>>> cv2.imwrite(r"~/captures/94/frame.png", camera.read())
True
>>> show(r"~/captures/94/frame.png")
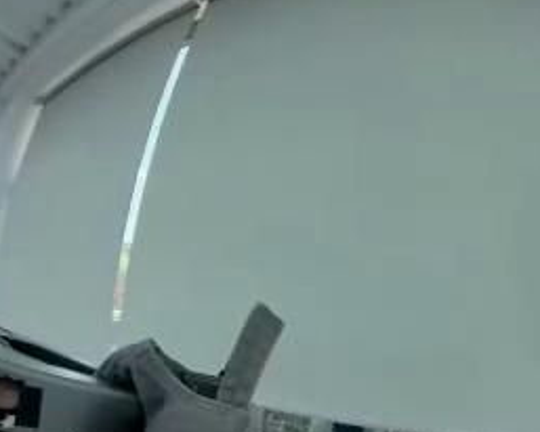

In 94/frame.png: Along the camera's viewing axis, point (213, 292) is 35 inches out.
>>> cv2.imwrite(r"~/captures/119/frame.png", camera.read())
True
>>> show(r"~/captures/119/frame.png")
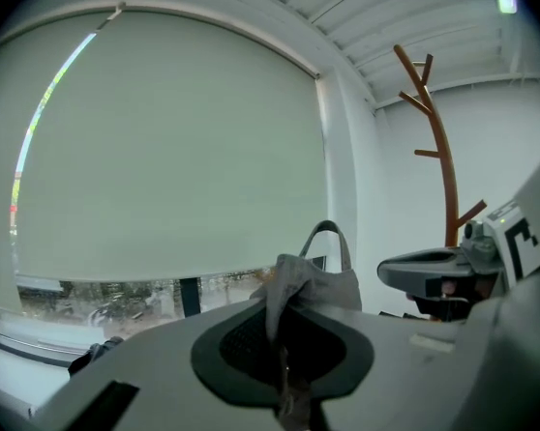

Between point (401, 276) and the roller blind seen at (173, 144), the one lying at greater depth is the roller blind seen at (173, 144).
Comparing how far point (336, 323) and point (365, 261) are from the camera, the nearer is point (336, 323).
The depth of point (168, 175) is 19 inches.
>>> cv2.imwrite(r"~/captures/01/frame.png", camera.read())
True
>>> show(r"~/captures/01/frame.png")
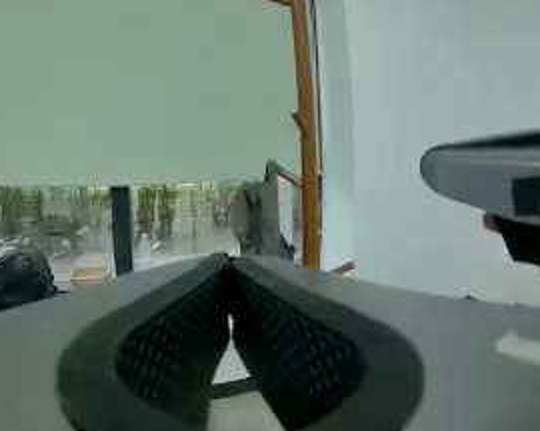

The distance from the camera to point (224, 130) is 48 inches.
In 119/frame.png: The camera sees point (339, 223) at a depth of 39 inches.
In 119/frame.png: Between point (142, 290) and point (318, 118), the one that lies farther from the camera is point (318, 118).
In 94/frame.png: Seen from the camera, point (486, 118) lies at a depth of 26 inches.
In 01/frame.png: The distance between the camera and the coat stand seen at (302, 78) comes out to 23 inches.
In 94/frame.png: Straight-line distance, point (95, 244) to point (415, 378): 50 inches.
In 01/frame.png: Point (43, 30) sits 32 inches from the camera.
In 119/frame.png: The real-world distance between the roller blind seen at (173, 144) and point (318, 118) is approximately 44 inches.
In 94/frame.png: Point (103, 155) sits 58 inches from the camera.
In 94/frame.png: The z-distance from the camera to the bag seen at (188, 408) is 5 inches.
